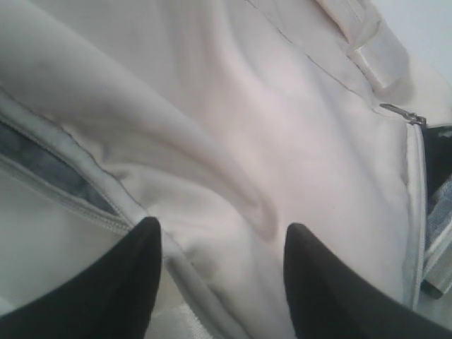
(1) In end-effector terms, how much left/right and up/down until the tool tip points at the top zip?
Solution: Right 0.139 m, then up 0.007 m
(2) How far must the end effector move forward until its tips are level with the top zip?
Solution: 0.145 m
